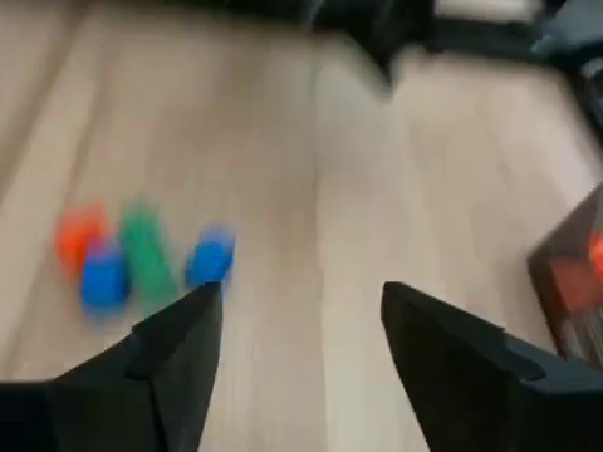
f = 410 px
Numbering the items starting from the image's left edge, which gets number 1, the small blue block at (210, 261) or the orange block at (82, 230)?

The orange block.

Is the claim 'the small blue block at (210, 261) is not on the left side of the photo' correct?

No.

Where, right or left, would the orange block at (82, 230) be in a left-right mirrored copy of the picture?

Right.

